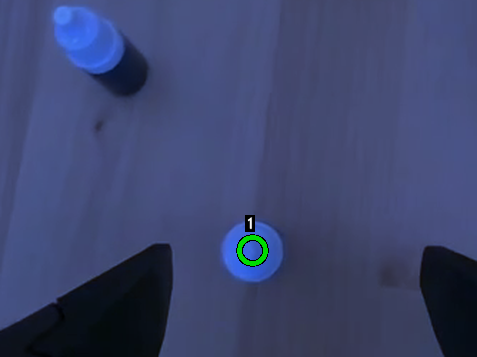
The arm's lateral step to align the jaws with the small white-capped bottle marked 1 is 0.012 meters left.
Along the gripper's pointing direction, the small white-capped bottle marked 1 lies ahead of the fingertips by 0.017 meters.
